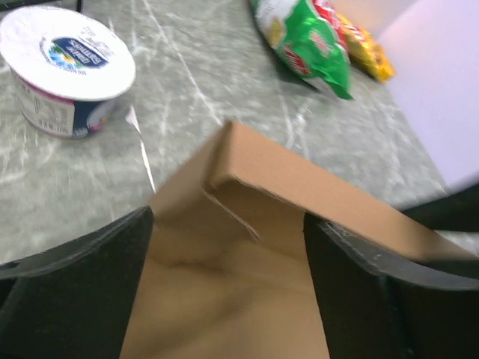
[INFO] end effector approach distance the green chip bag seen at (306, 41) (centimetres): 25.8
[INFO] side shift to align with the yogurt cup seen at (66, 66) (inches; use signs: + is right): -3.8
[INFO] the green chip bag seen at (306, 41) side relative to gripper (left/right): right
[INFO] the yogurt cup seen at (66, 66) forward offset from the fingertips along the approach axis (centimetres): 7.9
